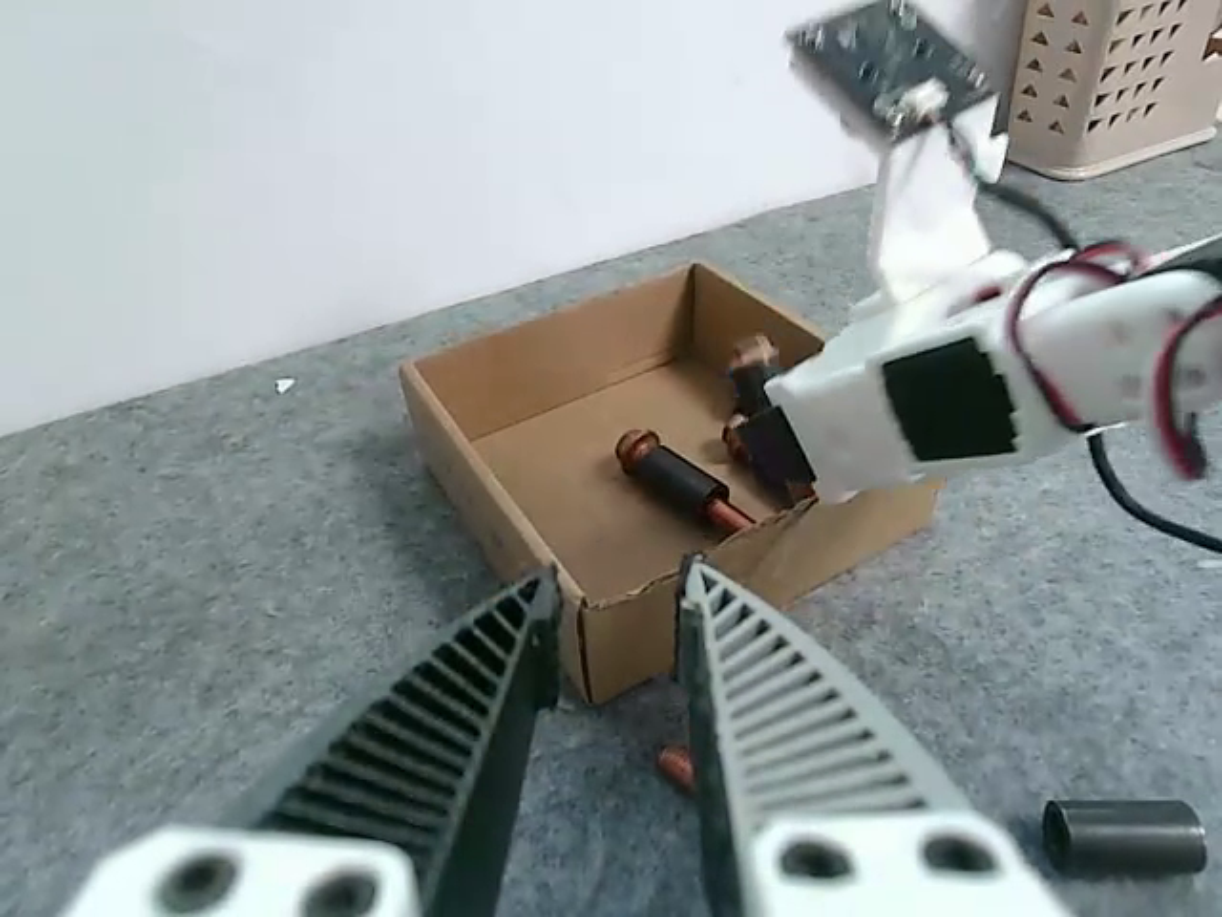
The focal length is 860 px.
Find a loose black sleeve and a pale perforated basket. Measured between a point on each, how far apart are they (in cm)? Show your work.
Loose black sleeve: at (1127, 833), depth ≈ 22.5 cm
Pale perforated basket: at (1119, 79), depth ≈ 53.6 cm
Offset across the image ≈ 38.0 cm
Depth offset = 53.6 − 22.5 = 31.1 cm
Total distance = √(offset across the image² + depth offset²) = √(38.0² + 31.1²) = 49.1 cm
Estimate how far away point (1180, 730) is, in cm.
26.0
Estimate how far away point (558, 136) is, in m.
0.476
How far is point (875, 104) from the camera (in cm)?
19.3
